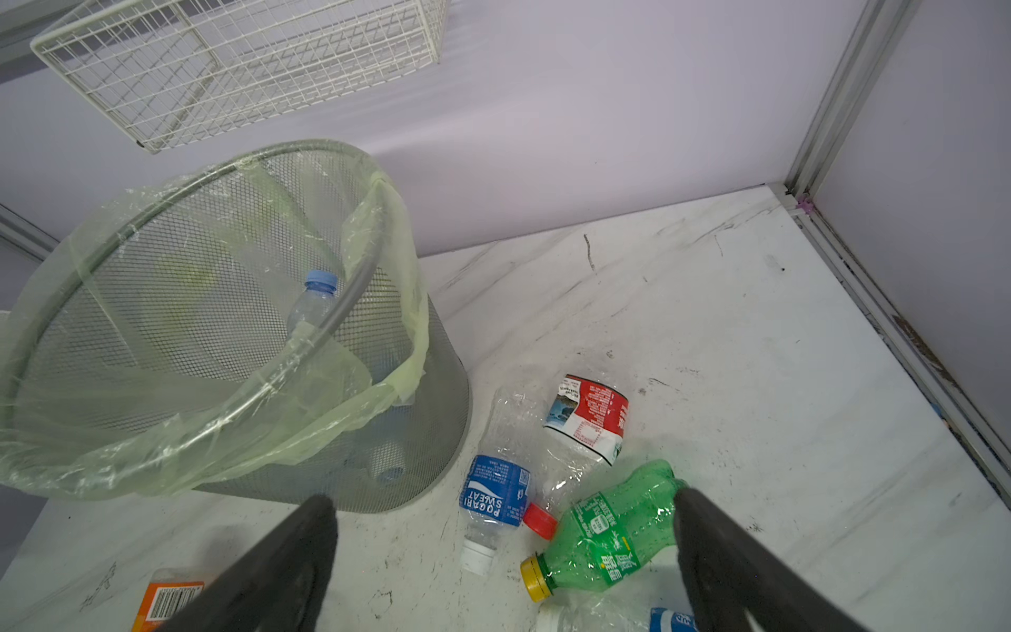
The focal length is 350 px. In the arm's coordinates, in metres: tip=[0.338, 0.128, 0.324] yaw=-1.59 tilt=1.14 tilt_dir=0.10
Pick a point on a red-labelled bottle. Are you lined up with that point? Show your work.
Red-labelled bottle: at (591, 416)
Where the gripper would land if lowered straight down: (579, 573)
Error right in the picture: about 0.028 m
Error up in the picture: about 0.125 m
Picture right, in the arm's axes = (cos(yaw), sin(yaw)) = (cos(-1.59), sin(-1.59)) = (-0.019, -1.000)
Picture up, in the arm's axes = (-sin(yaw), cos(yaw)) = (1.000, -0.019)
Move = error right * picture right + error up * picture up = 0.028 * (-0.019, -1.000) + 0.125 * (1.000, -0.019) = (0.124, -0.030) m
Target = tip + move = (0.338, 0.128) + (0.124, -0.030) = (0.462, 0.098) m
Length of the move = sqrt(0.124^2 + (-0.030)^2) = 0.128 m
Lined up (within 0.02 m)? 0.128 >= 0.02, so no
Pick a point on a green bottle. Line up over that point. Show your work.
Green bottle: at (606, 530)
Where the gripper would land if lowered straight down: (579, 573)
Error right in the picture: about 0.026 m
Error up in the picture: about 0.027 m
Picture right, in the arm's axes = (cos(yaw), sin(yaw)) = (cos(-1.59), sin(-1.59)) = (-0.019, -1.000)
Picture up, in the arm's axes = (-sin(yaw), cos(yaw)) = (1.000, -0.019)
Move = error right * picture right + error up * picture up = 0.026 * (-0.019, -1.000) + 0.027 * (1.000, -0.019) = (0.027, -0.027) m
Target = tip + move = (0.338, 0.128) + (0.027, -0.027) = (0.365, 0.101) m
Length of the move = sqrt(0.027^2 + (-0.027)^2) = 0.038 m
Already lined up (within 0.02 m)? 0.038 >= 0.02, so no
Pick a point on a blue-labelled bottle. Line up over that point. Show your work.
Blue-labelled bottle: at (495, 492)
Where the gripper would land if lowered straight down: (579, 573)
Error right in the picture: about -0.069 m
Error up in the picture: about 0.058 m
Picture right, in the arm's axes = (cos(yaw), sin(yaw)) = (cos(-1.59), sin(-1.59)) = (-0.019, -1.000)
Picture up, in the arm's axes = (-sin(yaw), cos(yaw)) = (1.000, -0.019)
Move = error right * picture right + error up * picture up = -0.069 * (-0.019, -1.000) + 0.058 * (1.000, -0.019) = (0.059, 0.068) m
Target = tip + move = (0.338, 0.128) + (0.059, 0.068) = (0.397, 0.196) m
Length of the move = sqrt(0.059^2 + 0.068^2) = 0.090 m
Already lined up (within 0.02 m)? 0.090 >= 0.02, so no
